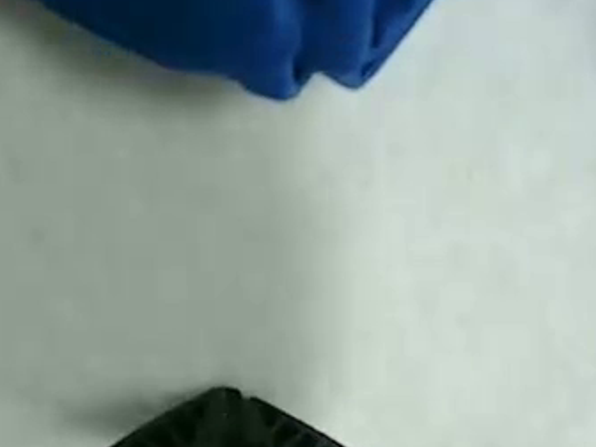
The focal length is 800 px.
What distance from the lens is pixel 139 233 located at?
0.12m

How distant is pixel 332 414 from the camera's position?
0.455 ft

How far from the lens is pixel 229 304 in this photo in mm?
129

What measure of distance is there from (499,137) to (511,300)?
2.8 centimetres

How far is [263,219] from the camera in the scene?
0.412 ft

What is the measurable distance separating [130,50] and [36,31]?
0.01m

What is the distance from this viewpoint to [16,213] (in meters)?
0.12

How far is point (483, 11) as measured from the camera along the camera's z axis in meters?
0.12

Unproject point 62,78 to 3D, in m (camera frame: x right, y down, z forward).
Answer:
(-0.033, -0.020, 0.115)

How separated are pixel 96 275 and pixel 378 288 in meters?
0.04

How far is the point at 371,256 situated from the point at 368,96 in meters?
0.03

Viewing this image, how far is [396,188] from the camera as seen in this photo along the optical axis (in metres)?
0.13

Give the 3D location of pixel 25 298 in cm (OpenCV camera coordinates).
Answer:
(-4.3, 1.2, 12.4)

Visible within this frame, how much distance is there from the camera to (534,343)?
139 mm

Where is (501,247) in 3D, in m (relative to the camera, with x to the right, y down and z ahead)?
(0.033, 0.004, 0.133)

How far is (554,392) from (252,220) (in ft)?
0.21

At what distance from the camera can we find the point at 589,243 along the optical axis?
5.30 inches

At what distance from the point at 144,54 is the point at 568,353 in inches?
3.43
